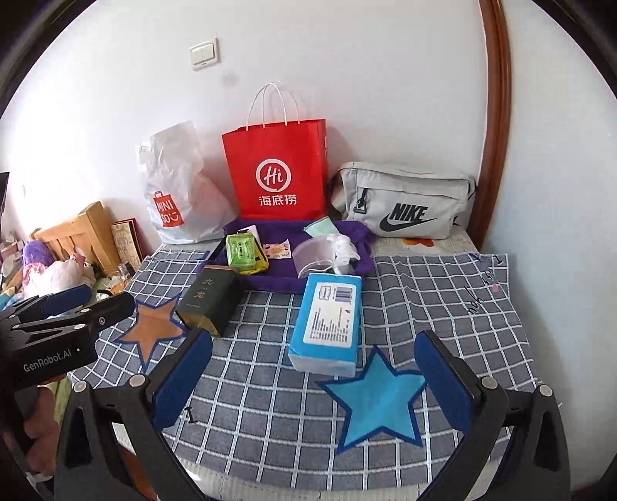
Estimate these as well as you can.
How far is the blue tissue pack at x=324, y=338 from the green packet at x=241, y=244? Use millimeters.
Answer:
269
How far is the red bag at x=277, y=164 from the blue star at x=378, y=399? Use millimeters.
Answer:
499
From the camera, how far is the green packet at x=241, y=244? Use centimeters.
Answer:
46.9
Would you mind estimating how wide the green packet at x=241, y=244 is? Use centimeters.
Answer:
5.6
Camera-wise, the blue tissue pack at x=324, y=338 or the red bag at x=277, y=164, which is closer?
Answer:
blue tissue pack
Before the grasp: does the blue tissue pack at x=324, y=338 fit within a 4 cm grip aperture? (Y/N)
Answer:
N.
